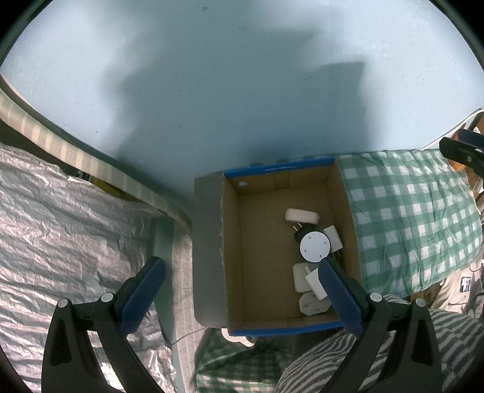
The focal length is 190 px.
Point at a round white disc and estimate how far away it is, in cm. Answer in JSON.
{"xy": [314, 246], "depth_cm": 31.3}
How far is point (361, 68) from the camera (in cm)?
19.4
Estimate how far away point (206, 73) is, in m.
0.23
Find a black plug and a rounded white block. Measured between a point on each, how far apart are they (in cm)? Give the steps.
Black plug: pixel (297, 234), depth ≈ 35.5 cm
Rounded white block: pixel (301, 216), depth ≈ 36.8 cm
Difference across the image ≈ 3.7 cm
Depth difference = 36.8 − 35.5 = 1.3 cm
Total distance = √(difference across the image² + depth difference²) = √(3.7² + 1.3²) = 3.9 cm
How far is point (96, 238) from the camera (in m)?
0.35
